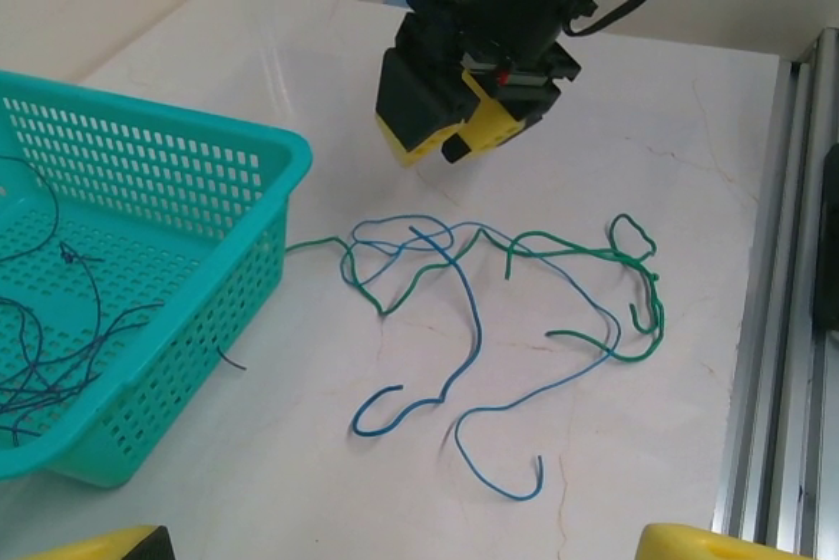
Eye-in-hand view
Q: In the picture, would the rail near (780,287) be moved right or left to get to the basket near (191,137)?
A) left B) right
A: A
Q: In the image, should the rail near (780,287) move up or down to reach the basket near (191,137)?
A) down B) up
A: B
